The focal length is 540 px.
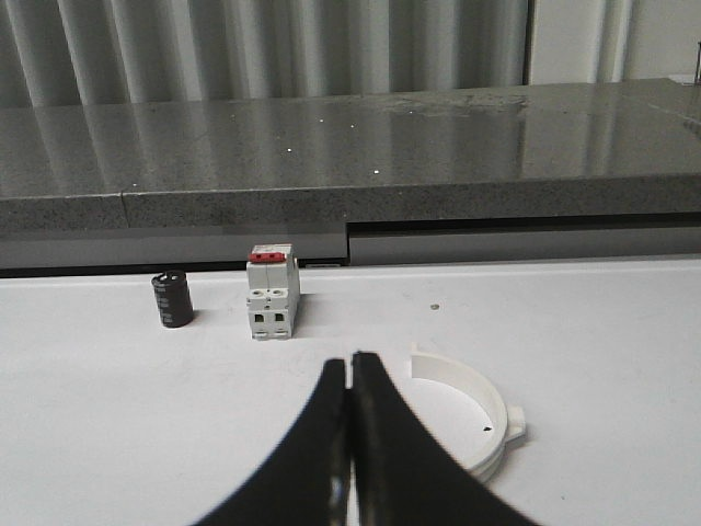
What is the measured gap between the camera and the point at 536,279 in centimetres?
54.5

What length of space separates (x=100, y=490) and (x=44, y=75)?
1.022 m

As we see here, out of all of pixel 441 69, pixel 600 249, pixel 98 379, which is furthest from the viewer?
pixel 441 69

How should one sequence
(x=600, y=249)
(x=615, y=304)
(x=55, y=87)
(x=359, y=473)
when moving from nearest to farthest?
(x=359, y=473) < (x=615, y=304) < (x=600, y=249) < (x=55, y=87)

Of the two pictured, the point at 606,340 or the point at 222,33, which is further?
the point at 222,33

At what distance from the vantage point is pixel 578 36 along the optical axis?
1.014 metres

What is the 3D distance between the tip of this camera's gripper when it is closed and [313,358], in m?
0.337

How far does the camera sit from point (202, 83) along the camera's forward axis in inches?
42.35

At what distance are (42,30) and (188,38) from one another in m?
0.299

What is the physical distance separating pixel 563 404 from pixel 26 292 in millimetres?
535

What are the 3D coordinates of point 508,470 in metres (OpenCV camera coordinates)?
(0.099, 0.135, 0.334)

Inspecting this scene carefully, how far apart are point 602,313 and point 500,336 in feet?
0.335

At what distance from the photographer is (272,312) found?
1.519 ft

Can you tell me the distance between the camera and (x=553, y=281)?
0.541 m

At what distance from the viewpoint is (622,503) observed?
0.308 meters

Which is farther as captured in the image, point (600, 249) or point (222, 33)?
point (222, 33)

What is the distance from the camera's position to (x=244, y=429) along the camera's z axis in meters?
0.378

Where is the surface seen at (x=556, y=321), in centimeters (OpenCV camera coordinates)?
(18.5, 6.3, 47.7)

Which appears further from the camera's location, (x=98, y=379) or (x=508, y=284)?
(x=508, y=284)

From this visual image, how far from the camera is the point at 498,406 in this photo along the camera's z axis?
14.27 inches

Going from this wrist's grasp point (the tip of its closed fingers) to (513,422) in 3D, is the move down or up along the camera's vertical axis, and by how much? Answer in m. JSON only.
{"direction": "down", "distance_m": 0.079}

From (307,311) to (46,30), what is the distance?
0.932 meters

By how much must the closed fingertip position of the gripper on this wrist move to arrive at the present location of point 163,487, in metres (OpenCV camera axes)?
(-0.116, 0.115, 0.220)

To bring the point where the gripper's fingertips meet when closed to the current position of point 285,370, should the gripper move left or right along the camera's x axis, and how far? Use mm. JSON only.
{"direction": "left", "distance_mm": 53}

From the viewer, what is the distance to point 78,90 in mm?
1123

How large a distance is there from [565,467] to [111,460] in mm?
291

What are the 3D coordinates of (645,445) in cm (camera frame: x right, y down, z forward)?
(19.0, 12.4, 34.6)
